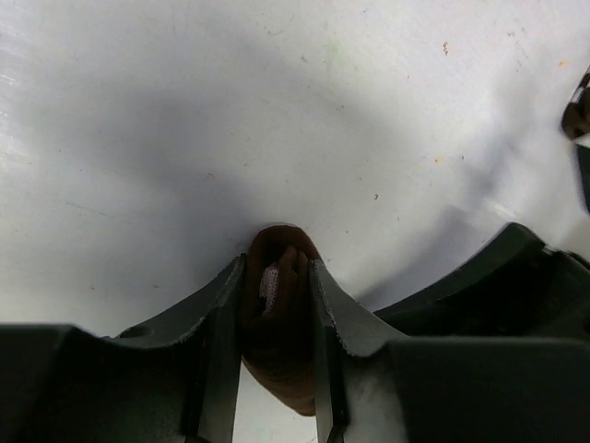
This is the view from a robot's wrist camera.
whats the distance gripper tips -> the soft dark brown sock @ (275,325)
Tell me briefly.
Approximately 1.0 inches.
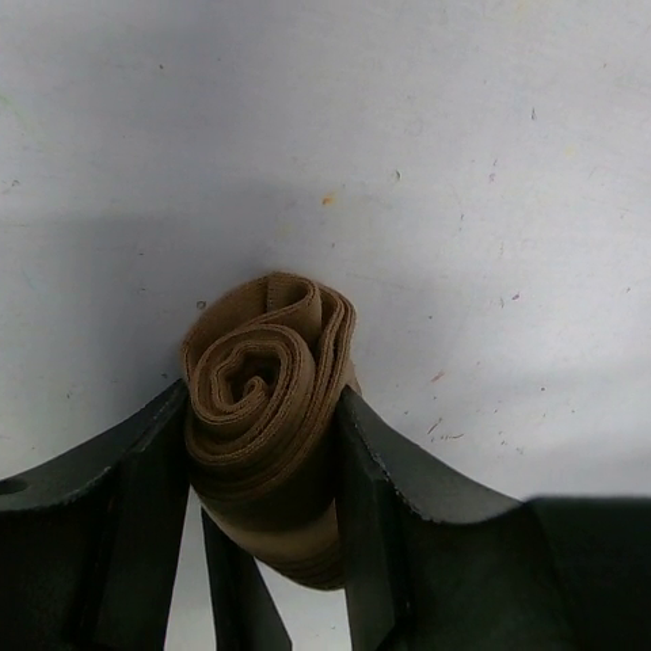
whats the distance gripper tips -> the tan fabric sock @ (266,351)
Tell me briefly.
Approximately 0.8 inches.
